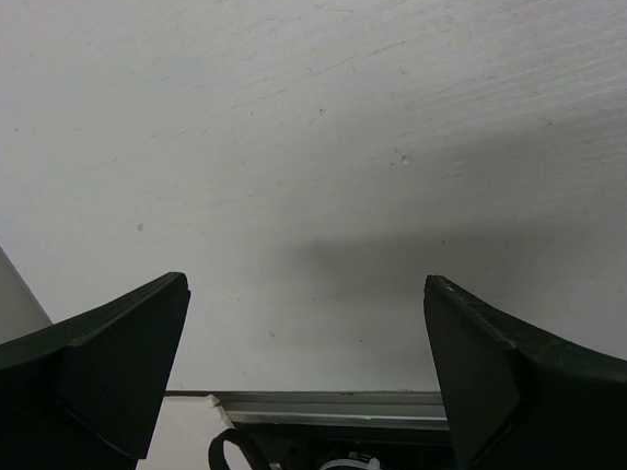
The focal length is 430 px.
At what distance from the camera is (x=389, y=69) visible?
6.73 inches

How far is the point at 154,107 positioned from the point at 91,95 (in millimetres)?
42

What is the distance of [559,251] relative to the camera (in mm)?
179

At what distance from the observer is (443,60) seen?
6.38 inches

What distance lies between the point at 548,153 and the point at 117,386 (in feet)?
0.540

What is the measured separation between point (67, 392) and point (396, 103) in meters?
0.150

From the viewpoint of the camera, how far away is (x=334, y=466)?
26.4 cm

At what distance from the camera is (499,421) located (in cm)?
8.6

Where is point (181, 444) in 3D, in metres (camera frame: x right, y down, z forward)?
(-0.114, 0.181, 0.369)

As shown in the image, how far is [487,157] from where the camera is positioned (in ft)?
0.566

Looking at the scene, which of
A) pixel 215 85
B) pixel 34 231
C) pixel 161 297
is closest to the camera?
pixel 161 297

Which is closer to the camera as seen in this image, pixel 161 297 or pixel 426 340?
pixel 161 297

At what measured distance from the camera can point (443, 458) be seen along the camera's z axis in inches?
9.91

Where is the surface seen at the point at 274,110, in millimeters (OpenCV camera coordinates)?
(-18, -57, 198)

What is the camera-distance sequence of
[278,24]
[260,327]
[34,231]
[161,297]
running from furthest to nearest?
[34,231], [260,327], [278,24], [161,297]

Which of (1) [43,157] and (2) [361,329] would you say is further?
(1) [43,157]

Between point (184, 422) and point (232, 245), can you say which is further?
point (184, 422)

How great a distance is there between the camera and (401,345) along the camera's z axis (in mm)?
234

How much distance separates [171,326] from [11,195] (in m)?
0.244

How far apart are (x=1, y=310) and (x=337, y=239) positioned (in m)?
0.349

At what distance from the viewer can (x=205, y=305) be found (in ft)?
0.914

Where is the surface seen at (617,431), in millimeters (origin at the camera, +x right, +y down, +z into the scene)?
(39, 25, 53)

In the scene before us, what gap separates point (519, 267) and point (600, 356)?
117 millimetres
